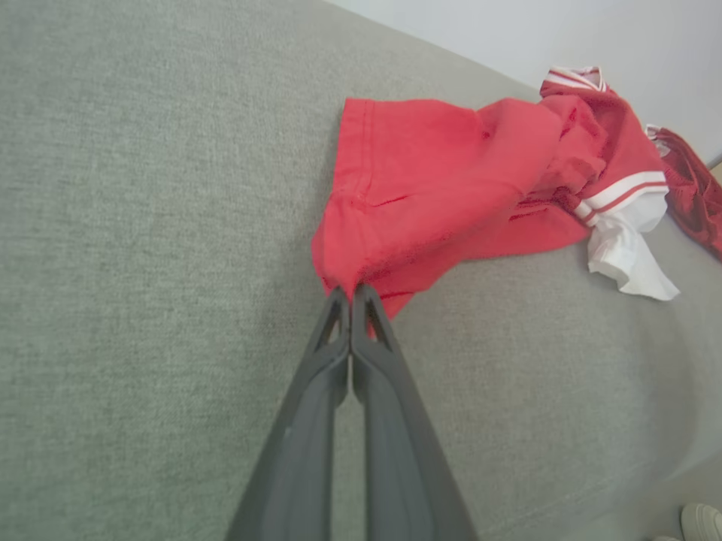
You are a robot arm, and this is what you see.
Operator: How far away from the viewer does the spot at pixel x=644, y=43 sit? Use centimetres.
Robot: 72.0 cm.
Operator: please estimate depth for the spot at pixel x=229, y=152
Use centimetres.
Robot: 17.2 cm.
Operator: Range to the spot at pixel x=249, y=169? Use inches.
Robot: 6.8 in.
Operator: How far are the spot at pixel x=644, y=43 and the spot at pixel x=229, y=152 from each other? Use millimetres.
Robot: 915 mm.
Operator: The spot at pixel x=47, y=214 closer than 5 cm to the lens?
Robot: No.
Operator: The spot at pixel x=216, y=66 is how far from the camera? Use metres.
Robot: 0.201 m.
